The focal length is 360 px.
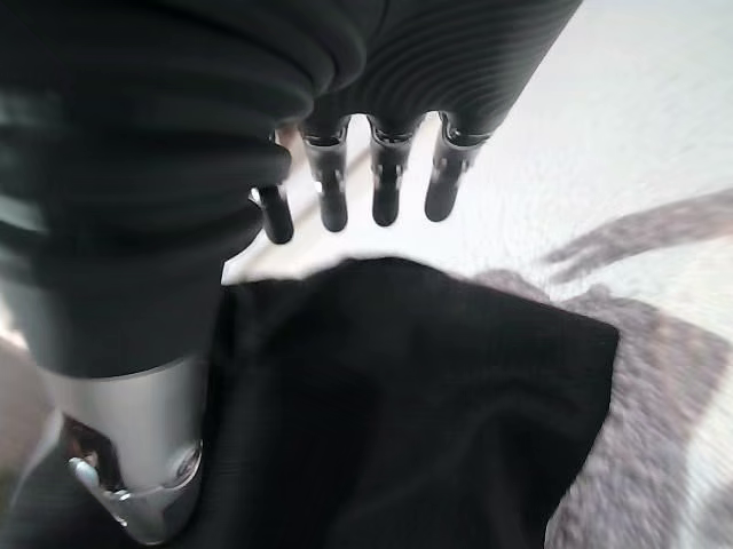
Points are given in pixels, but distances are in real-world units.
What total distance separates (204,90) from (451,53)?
0.165 ft

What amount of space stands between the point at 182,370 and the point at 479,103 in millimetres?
90

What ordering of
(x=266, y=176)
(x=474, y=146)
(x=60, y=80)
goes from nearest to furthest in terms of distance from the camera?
(x=60, y=80)
(x=266, y=176)
(x=474, y=146)

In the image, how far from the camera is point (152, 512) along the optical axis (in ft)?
0.26

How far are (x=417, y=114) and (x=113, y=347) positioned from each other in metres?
0.08

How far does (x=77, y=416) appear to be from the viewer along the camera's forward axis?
63mm

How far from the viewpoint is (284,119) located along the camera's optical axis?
0.06m

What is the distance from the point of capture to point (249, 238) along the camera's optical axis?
2.59 inches

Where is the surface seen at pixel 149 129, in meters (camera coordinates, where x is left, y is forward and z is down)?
(0.025, 0.046, -0.020)

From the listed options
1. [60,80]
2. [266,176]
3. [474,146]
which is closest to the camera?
[60,80]

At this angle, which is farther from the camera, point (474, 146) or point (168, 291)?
point (474, 146)

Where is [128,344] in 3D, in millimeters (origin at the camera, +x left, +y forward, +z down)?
(35, 59, 8)

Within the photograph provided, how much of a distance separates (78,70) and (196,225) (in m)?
0.02

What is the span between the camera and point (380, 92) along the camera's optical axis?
8.4 cm

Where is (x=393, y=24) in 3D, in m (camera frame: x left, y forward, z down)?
(-0.008, 0.064, -0.047)

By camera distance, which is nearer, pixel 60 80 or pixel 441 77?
pixel 60 80

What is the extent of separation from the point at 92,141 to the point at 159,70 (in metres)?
0.01

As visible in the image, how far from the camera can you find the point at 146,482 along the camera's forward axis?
0.07m

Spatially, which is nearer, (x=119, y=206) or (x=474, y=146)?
(x=119, y=206)

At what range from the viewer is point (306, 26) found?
0.05 metres

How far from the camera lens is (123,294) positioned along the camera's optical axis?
0.175 feet

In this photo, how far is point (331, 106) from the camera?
0.299 feet
